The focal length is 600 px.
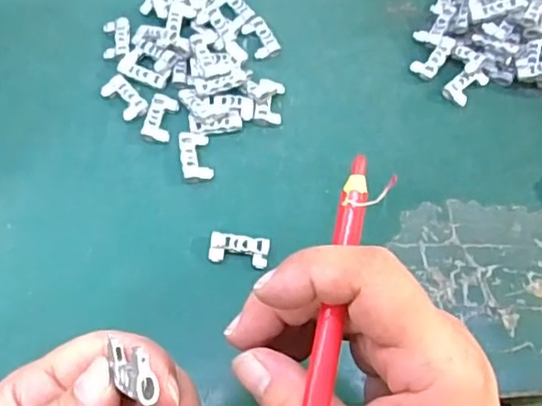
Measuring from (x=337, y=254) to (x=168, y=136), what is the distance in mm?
188

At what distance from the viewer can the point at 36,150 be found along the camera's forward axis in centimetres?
33.7

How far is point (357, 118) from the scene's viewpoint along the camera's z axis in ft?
1.181

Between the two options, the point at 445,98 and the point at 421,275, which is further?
the point at 445,98

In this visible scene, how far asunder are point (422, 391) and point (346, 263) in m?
0.043

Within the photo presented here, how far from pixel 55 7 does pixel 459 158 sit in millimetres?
274

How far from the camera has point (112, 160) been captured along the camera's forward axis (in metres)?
0.335

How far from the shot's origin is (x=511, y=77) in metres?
0.375

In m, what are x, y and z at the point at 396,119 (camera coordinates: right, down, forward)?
(0.075, -0.050, 0.362)

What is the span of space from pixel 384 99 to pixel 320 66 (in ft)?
0.147

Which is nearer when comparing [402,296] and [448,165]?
[402,296]

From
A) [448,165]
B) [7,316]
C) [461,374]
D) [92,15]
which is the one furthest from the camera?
[92,15]

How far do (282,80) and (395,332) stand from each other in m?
0.225

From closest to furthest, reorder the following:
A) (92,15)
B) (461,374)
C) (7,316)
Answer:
(461,374)
(7,316)
(92,15)

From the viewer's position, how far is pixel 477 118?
36.7cm

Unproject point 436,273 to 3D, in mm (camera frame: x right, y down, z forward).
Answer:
(86, 37, 316)

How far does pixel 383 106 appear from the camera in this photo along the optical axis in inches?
14.38

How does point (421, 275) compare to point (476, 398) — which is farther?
point (421, 275)

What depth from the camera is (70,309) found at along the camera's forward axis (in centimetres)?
29.5

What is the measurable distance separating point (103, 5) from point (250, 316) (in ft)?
0.885

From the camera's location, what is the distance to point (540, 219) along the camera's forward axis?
0.334 metres

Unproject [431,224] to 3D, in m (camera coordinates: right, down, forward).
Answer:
(0.087, 0.012, 0.329)

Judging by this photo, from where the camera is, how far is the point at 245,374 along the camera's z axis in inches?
7.93
